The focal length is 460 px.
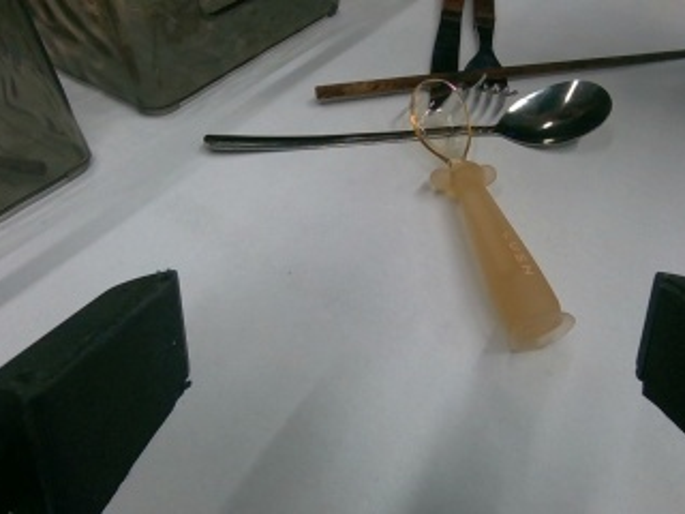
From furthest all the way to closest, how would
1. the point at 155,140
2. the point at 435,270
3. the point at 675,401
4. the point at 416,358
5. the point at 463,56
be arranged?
the point at 463,56 → the point at 155,140 → the point at 435,270 → the point at 416,358 → the point at 675,401

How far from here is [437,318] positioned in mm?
149

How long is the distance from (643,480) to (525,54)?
234mm

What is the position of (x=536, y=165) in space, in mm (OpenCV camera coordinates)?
(86, -41, 201)

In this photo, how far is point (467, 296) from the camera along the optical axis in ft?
0.509

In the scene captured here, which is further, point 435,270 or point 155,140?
point 155,140

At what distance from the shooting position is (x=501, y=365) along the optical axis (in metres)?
0.140

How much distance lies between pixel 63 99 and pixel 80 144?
0.058ft

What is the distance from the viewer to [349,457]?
0.121 metres

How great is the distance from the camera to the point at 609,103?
20.1cm

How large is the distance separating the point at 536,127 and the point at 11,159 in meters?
0.206

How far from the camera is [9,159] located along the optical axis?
6.25 inches

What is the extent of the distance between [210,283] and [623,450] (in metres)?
0.133

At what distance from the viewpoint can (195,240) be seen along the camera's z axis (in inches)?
6.47

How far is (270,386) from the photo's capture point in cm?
13.2

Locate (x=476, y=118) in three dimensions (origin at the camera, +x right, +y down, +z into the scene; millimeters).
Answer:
(65, -66, 219)

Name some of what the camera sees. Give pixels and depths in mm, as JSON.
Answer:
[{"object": "brown chopstick", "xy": [504, 73], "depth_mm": 240}, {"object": "silver spoon", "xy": [546, 112], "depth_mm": 206}]

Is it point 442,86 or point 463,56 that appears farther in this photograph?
point 463,56
